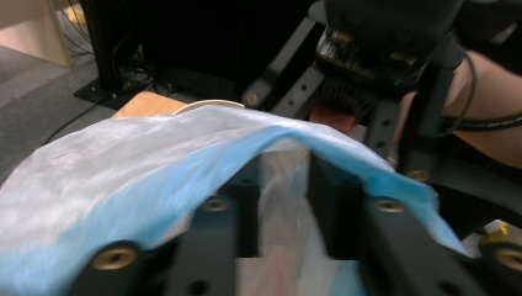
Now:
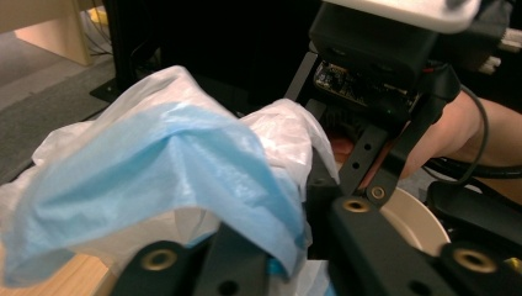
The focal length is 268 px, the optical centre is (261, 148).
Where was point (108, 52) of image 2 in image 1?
[90, 52]
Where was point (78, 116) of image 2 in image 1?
[63, 119]
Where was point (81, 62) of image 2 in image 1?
[62, 63]
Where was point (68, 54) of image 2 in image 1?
[47, 57]
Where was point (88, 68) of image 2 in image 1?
[69, 69]
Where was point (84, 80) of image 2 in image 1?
[67, 82]
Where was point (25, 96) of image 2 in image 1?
[6, 102]
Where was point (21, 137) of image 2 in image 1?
[5, 143]
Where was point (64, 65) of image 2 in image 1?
[45, 68]
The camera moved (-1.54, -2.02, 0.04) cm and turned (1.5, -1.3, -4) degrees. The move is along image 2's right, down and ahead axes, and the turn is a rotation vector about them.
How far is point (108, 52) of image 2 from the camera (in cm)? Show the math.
Same point in image 1: (90, 52)
Lens distortion: small
With the camera's turn undone = (90, 52) rotated by (-1.5, 1.3, 4) degrees = (107, 50)
Shift in y = 50 - 52 = -2 px, too small to triangulate
Estimated depth ~ 191.2 cm
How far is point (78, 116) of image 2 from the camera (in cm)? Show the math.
Same point in image 1: (63, 119)
Lens distortion: small
With the camera's turn undone = (63, 119) rotated by (-1.5, 1.3, 4) degrees = (75, 113)
Shift in x = 75 - 78 = -3 px, too small to triangulate
Estimated depth ~ 144.1 cm
